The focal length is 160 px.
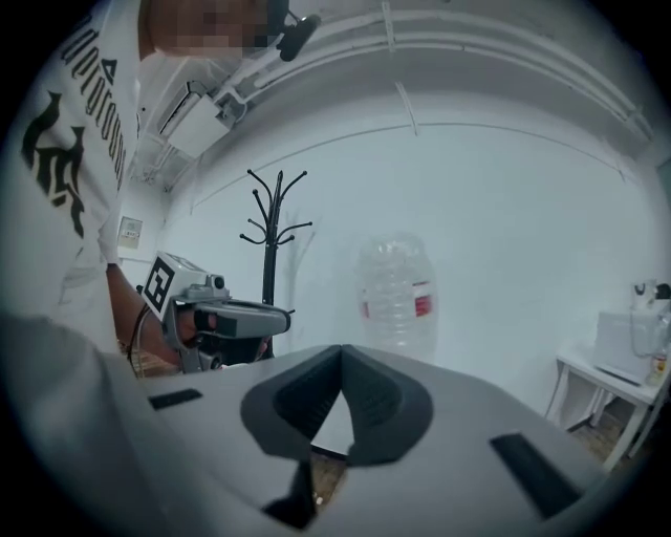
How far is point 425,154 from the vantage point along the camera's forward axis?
0.716m

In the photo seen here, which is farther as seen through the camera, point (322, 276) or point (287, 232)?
point (287, 232)

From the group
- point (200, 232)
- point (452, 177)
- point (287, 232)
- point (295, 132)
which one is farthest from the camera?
point (200, 232)

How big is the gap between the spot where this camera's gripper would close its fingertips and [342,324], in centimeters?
69.8

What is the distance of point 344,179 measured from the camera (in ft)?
2.846

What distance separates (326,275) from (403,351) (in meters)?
0.519

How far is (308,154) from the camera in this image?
39.33 inches

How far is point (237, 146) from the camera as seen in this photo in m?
1.437

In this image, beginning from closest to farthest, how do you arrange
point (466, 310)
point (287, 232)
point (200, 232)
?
point (466, 310) < point (287, 232) < point (200, 232)

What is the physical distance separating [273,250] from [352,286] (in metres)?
0.416

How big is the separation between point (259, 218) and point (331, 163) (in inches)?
25.41

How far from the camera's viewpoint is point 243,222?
3.746ft

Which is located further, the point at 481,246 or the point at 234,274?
the point at 234,274

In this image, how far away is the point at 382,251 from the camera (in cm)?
48.4

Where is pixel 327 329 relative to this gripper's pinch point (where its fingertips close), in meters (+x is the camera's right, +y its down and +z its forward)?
(-0.045, 0.276, 0.679)

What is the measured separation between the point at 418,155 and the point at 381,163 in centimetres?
22.2

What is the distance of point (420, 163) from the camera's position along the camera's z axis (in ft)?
2.367

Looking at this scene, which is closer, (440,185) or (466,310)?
(466,310)

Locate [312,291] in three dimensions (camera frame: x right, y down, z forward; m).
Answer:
(-0.134, 0.134, 0.845)

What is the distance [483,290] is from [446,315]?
213 mm

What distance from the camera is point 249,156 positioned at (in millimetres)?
1284

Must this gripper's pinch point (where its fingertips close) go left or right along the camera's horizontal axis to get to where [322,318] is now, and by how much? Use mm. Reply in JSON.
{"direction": "left", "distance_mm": 73}

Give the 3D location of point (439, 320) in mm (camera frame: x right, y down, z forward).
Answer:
(450, 239, 609)

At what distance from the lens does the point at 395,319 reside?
0.454 metres

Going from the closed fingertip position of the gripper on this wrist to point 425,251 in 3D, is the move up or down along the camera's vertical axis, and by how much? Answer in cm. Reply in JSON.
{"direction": "up", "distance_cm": 9.9}

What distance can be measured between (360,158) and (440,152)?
47.6 centimetres

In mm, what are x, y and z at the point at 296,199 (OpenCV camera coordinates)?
(-272, -437, 974)
